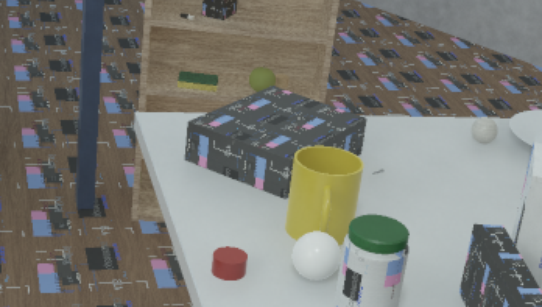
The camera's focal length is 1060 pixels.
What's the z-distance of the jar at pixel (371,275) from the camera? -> About 1.09 m.
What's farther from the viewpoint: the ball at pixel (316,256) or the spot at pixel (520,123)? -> The spot at pixel (520,123).
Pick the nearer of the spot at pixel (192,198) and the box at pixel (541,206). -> The box at pixel (541,206).
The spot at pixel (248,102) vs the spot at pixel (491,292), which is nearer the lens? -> The spot at pixel (491,292).
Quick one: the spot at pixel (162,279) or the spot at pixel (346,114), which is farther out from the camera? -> The spot at pixel (162,279).
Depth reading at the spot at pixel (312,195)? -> About 1.27 m.
